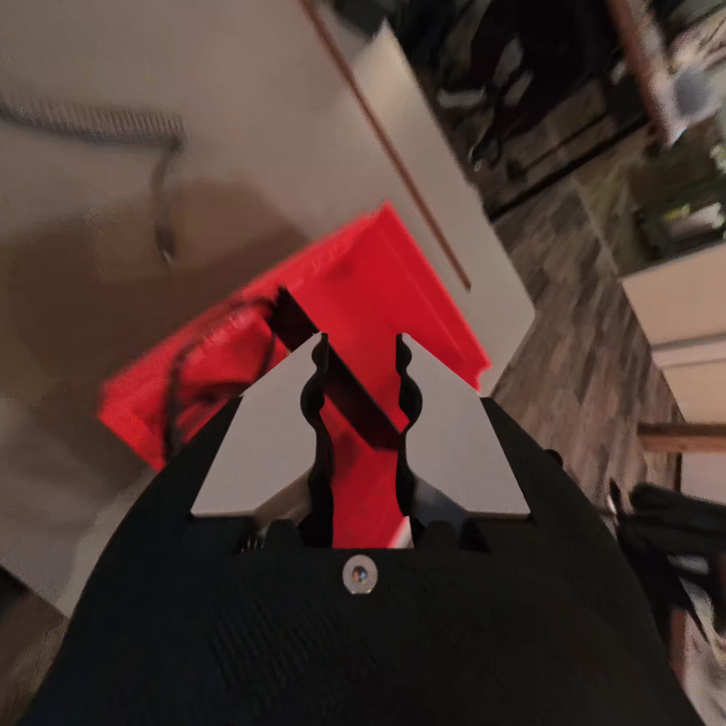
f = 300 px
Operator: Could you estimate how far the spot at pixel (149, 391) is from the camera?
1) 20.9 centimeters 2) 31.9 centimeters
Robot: 1
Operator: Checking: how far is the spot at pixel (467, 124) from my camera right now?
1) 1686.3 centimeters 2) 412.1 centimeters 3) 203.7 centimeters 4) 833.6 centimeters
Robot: 3
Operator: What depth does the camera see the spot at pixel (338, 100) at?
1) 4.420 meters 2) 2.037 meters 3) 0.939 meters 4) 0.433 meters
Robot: 4
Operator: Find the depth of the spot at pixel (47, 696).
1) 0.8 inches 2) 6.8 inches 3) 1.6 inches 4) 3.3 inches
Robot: 3
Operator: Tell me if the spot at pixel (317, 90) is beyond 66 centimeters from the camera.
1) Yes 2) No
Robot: 2
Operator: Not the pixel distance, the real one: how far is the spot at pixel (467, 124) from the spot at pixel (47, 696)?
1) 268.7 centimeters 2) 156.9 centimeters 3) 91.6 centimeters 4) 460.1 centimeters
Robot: 1
